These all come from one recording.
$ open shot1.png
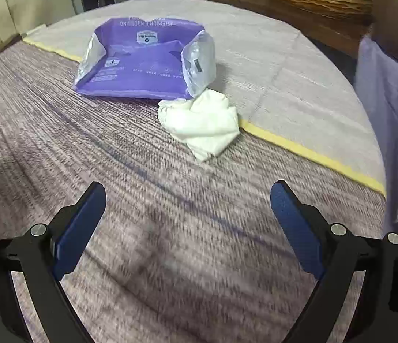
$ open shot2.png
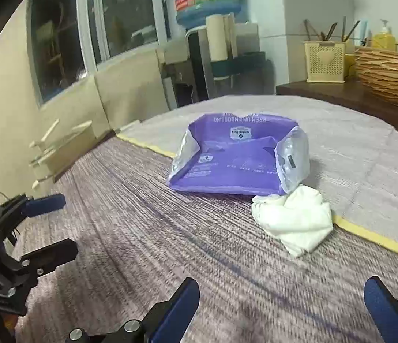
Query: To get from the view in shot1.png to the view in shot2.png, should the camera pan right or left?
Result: left
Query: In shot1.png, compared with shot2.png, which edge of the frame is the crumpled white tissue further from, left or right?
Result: right
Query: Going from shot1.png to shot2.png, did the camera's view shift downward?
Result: no
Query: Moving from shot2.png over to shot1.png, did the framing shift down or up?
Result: down
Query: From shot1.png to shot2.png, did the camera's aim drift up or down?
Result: up
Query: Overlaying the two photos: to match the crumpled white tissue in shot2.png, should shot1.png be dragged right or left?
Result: right
